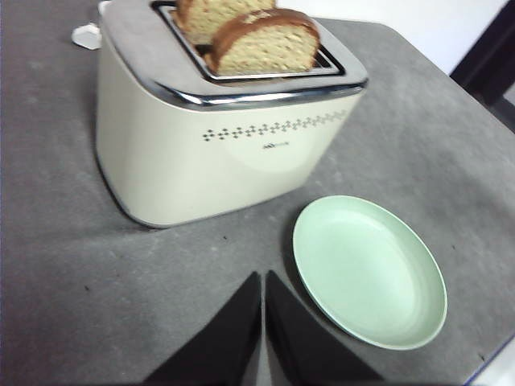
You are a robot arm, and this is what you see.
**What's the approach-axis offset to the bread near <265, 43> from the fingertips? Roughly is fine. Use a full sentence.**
Projected onto the approach axis, the distance from the fingertips to the bread near <265, 43> comes to 22 cm.

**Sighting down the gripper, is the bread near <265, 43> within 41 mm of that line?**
no

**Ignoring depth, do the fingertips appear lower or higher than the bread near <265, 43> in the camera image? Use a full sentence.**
The fingertips are lower in the camera image.

